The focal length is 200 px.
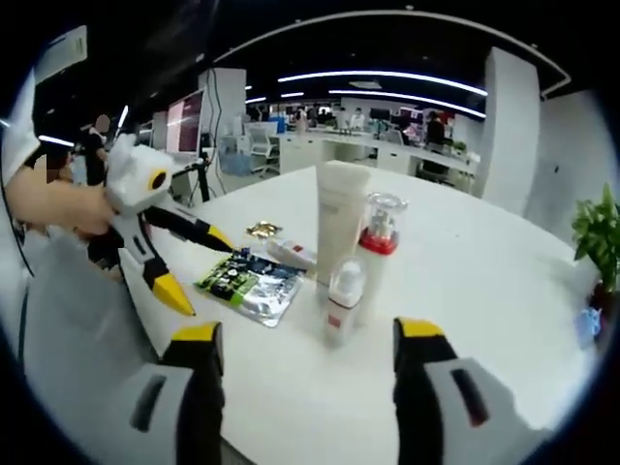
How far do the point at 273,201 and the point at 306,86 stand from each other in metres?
5.468

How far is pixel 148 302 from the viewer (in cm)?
24.3

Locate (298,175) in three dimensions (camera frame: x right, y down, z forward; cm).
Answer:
(-4.0, -24.2, 85.9)

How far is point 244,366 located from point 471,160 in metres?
5.159

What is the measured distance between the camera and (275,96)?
4492mm

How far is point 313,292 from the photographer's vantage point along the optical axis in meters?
0.297

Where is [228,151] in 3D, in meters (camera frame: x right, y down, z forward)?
(-1.610, -1.617, 3.656)

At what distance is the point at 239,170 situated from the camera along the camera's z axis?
11.129ft

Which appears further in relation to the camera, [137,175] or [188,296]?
[188,296]

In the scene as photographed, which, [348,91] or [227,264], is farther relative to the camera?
[348,91]

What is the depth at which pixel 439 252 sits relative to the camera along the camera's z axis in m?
0.380

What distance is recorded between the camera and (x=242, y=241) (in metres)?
0.412

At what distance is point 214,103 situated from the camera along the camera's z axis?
3.475m

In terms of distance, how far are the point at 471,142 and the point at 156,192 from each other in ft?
20.526

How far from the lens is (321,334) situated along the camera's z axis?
0.232m

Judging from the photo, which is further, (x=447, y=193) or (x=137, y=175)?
(x=447, y=193)

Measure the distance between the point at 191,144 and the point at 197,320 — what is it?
562 mm
